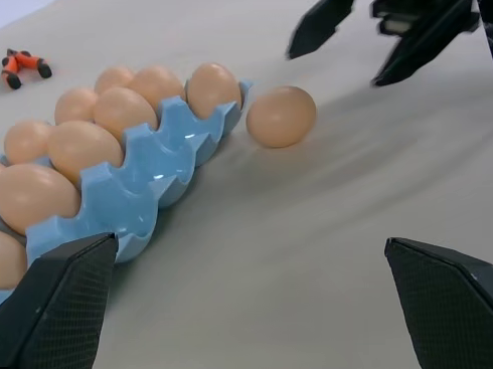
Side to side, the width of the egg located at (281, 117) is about 5.0 cm.
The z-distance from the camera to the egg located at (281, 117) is 28.5 cm.
